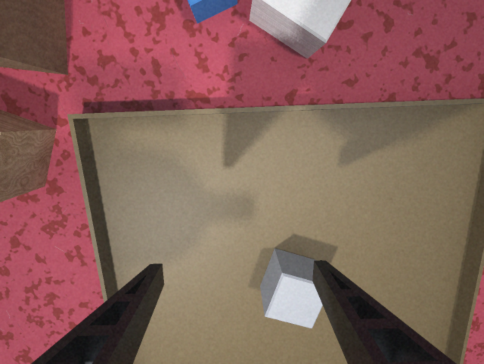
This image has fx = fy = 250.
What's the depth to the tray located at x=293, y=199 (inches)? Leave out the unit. 7.3
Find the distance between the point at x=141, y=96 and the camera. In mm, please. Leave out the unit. 168
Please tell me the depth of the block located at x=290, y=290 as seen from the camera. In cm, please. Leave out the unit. 16.3
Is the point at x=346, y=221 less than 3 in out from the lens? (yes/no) No
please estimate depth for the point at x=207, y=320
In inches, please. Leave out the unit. 8.1
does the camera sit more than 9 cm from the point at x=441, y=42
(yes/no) Yes
